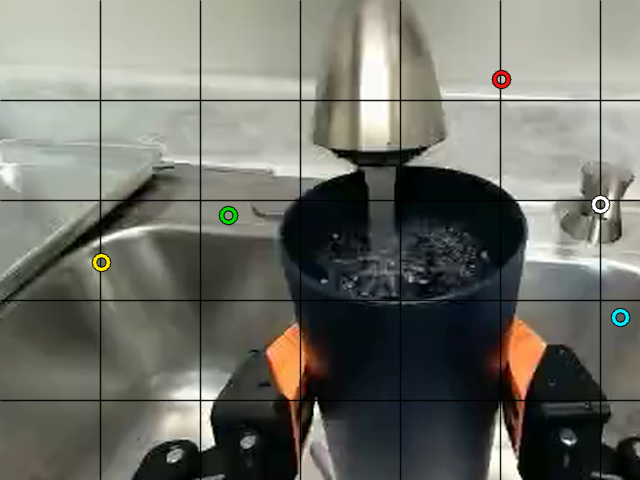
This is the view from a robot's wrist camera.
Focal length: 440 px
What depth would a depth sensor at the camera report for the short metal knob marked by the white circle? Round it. 34 cm.
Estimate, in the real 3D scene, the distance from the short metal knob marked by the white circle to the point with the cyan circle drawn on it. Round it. 10 cm.
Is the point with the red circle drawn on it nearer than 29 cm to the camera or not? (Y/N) N.
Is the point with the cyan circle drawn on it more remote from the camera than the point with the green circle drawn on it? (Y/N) N.
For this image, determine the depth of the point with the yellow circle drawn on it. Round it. 45 cm.
